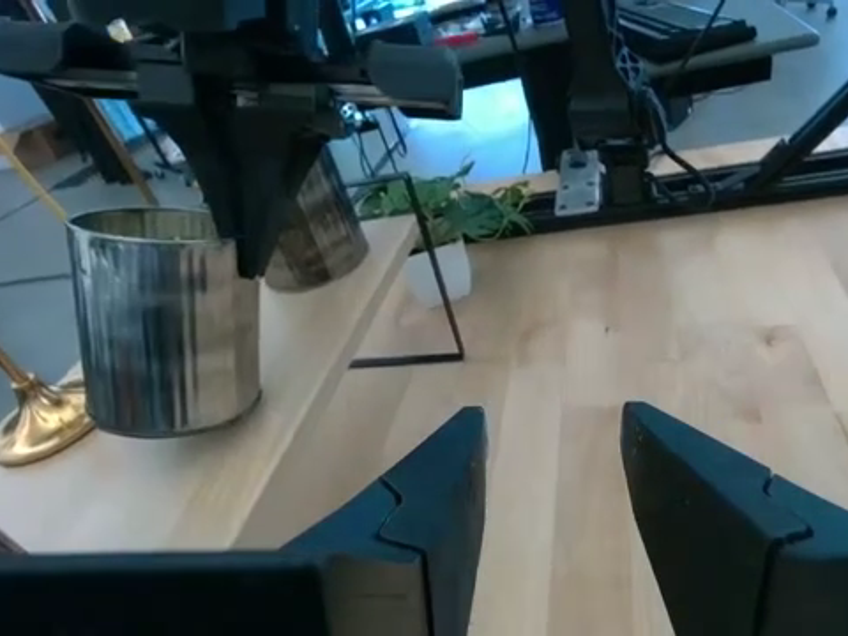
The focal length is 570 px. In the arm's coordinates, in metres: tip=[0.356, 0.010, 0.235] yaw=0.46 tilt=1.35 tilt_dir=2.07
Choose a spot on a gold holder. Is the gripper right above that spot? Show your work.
Gold holder: pixel (50, 423)
Where the gripper would land: below the image
Gap right in the image ≈ -0.267 m
Gap up in the image ≈ 0.141 m
Image right, in the arm's axes = (cos(yaw), sin(yaw)) = (cos(0.46), sin(0.46)) = (0.896, 0.444)
Image up, in the arm's axes = (-sin(yaw), cos(yaw)) = (-0.444, 0.896)
Move = gap right × image right + gap up × image up = -0.267 × (0.896, 0.444) + 0.141 × (-0.444, 0.896) = (-0.302, 0.008) m
New position = tip + move = (0.356, 0.010) + (-0.302, 0.008) = (0.054, 0.018) m
Length of the move = √((-0.302)² + 0.008²) = 0.302 m
Lined up (within 0.02 m)? 0.302 ≥ 0.02, so no
